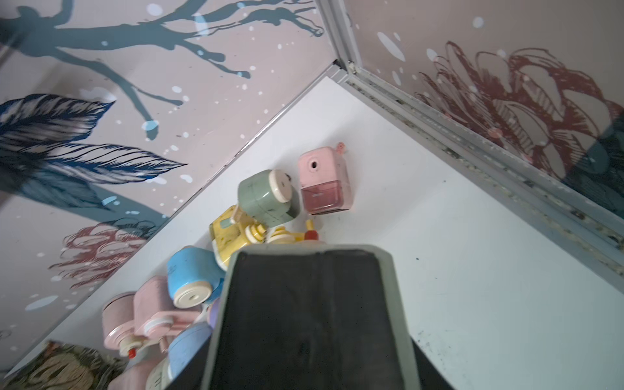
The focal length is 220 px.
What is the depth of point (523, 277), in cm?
21.2
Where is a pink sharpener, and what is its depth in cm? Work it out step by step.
Pixel: (326, 187)
Edges: (319, 148), (330, 212)
Span in pixels = √((330 − 319)² + (212 − 148)²) = 65 px
True span ≈ 7.9 cm
Distance from the camera = focal length × true span / span in pixels = 220 × 7.9 / 65 = 26.7 cm
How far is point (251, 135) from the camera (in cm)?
55.0
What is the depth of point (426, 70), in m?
0.337
